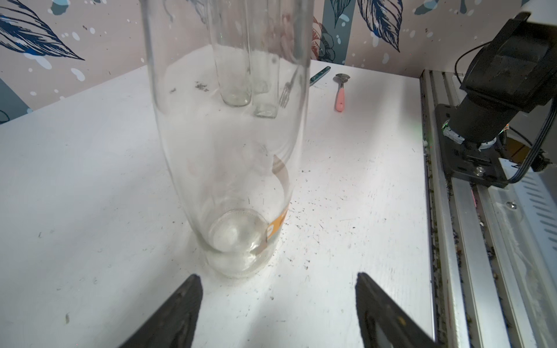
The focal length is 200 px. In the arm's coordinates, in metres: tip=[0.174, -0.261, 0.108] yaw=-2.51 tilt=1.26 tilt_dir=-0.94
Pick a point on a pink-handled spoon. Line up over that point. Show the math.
Pink-handled spoon: pixel (339, 106)
Spot straight below the gripper: (278, 325)
Gap right in the picture: about 0.126 m
Gap up in the picture: about 0.334 m
Picture right, in the arm's axes = (cos(yaw), sin(yaw)) = (cos(-2.51), sin(-2.51)) = (-0.807, -0.590)
Picture up, in the arm's axes = (-sin(yaw), cos(yaw)) = (0.590, -0.807)
Move = gap right * picture right + gap up * picture up = 0.126 * (-0.807, -0.590) + 0.334 * (0.590, -0.807) = (0.095, -0.344) m
Target = tip + move = (0.174, -0.261) + (0.095, -0.344) = (0.269, -0.605) m
Length of the move = sqrt(0.095^2 + (-0.344)^2) = 0.357 m
Lined up before the move (within 0.02 m)? 0.357 >= 0.02, so no
